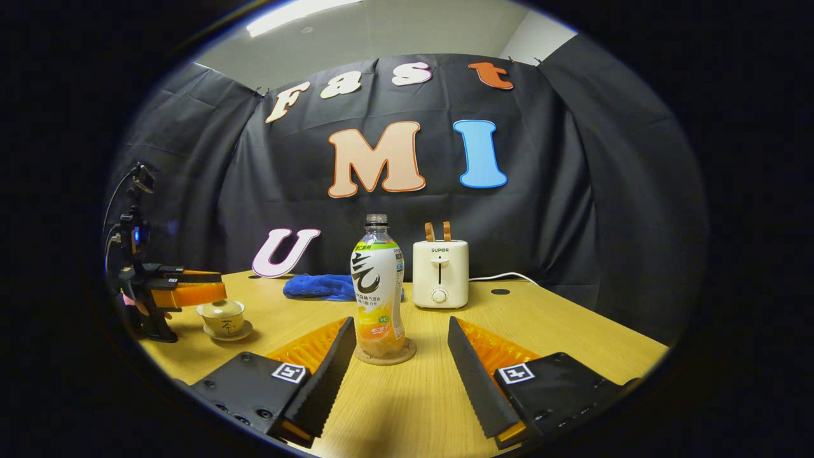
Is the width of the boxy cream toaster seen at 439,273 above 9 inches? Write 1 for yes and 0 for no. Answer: 0
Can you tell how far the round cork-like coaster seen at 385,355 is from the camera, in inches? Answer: Maybe 9.0 inches.
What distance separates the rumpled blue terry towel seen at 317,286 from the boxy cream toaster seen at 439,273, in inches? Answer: ~12.1 inches
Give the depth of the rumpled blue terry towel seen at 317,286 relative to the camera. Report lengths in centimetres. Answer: The camera is 46.9 centimetres from the rumpled blue terry towel seen at 317,286.
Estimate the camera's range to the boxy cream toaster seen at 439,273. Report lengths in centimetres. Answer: The depth is 42.7 centimetres.
